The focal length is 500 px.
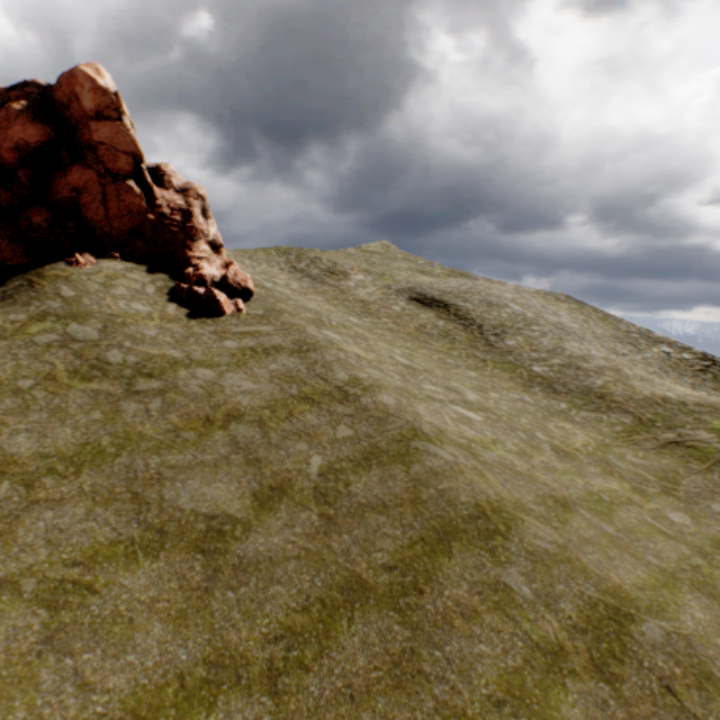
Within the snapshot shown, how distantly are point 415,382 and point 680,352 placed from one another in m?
38.7

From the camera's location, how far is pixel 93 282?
19346mm

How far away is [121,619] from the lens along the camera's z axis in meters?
9.37

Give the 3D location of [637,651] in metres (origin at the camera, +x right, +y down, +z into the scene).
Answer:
(5.98, 6.30, 11.51)

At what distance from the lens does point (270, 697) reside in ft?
29.5

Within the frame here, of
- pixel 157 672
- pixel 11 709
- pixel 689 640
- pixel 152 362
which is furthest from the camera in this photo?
pixel 152 362

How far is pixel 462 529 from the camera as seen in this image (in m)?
13.1

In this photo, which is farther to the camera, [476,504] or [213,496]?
[476,504]

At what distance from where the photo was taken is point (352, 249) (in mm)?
72888

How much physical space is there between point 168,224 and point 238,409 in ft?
40.9

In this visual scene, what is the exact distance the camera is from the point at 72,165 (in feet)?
67.5

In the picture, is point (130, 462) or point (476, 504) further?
point (476, 504)

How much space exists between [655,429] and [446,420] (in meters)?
14.1

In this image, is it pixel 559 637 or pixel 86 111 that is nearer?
pixel 559 637

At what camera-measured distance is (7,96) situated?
832 inches

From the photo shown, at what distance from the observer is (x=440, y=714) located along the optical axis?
30.4ft

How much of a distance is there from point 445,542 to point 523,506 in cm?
356

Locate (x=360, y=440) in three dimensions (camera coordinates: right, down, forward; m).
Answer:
(-0.01, 2.42, 15.32)

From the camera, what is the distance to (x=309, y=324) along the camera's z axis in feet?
72.8

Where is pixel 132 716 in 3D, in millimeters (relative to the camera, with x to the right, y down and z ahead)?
(-3707, 5760, 8153)

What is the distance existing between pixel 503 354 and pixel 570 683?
2511 centimetres

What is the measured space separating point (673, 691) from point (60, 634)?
1208 centimetres

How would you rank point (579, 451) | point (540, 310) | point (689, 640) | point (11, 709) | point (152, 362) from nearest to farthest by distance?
point (11, 709) → point (689, 640) → point (152, 362) → point (579, 451) → point (540, 310)
